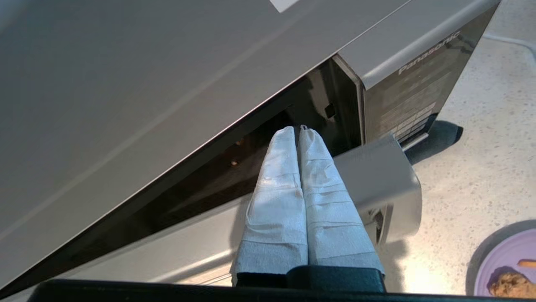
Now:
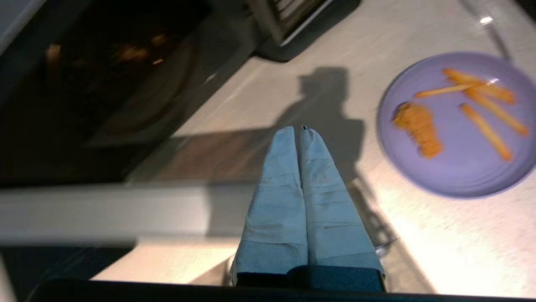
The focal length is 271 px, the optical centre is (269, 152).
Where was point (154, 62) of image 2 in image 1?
[232, 163]
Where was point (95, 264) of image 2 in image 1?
out of view
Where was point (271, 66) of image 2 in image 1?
hidden
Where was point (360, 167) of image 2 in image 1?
out of view
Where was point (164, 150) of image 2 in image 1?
hidden
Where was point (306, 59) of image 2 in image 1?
hidden
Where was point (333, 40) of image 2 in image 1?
[421, 173]
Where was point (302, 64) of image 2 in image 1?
hidden
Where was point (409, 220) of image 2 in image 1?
out of view
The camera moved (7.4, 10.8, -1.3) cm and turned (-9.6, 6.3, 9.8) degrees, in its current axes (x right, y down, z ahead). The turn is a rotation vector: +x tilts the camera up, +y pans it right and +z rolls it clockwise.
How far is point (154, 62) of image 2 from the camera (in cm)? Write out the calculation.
Same point in image 1: (232, 163)
Lens distortion: small
Corrected for the turn = (232, 163) rotated by (9.6, -6.3, -9.8) degrees = (199, 126)
Parallax in y = 126 - 62 = 64 px
Pixels from centre = 126 - 152 = -26 px
Depth = (focal length · move down - pixels from centre · move ahead) / parallax = (271 · 10.8 - (-26) · (-1.3)) / 64 = (2926.8 - 33.8) / 64 = 2893 / 64 = 45.2 cm
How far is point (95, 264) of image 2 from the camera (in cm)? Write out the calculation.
Same point in image 1: out of view, so can't triangulate
Depth ≈ 48.8 cm
